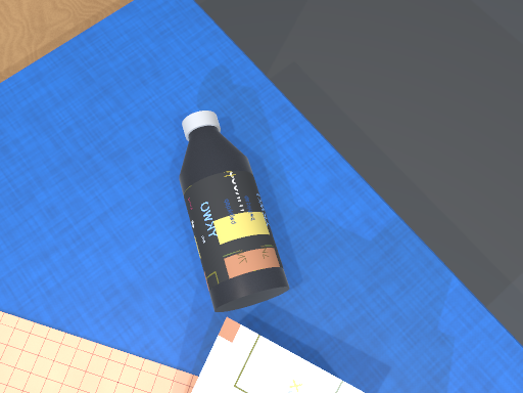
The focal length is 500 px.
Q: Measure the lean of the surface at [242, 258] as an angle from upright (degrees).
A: 88
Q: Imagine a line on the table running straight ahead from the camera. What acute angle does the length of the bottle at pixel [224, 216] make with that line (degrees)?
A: 18
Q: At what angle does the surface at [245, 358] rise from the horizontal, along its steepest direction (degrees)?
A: 31
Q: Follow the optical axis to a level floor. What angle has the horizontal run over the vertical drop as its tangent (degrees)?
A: 20
